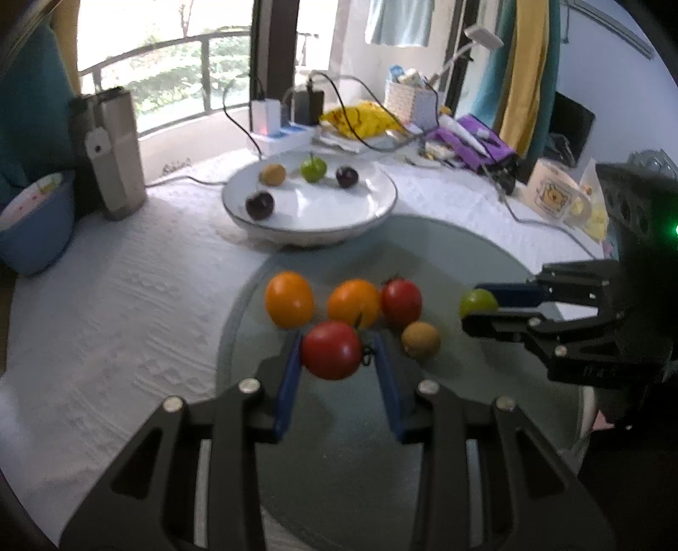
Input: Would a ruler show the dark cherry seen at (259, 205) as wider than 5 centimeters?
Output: no
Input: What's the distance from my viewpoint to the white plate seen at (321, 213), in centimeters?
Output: 25.4 centimeters
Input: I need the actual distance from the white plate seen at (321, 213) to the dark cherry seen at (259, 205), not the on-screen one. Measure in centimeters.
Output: 6.2 centimeters
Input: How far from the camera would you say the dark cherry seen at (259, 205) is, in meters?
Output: 0.226 meters
